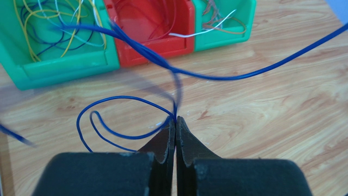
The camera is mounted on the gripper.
Where along the depth axis is the spot at pixel (240, 123), counting from the camera in inches? Tell me briefly.
Answer: 11.6 inches, roughly.
how far is the spot at pixel (240, 123) from the spot at pixel (91, 55) in real life
Use inches. Tell me briefly.
Answer: Approximately 9.7 inches.
the depth at the spot at pixel (165, 44) in inches? Answer in a sentence.
Answer: I'd estimate 10.3 inches.
Of the two, the spot at pixel (144, 8) and the spot at pixel (332, 82), which one is farther back? Answer in a sentence.
Answer: My answer is the spot at pixel (332, 82).
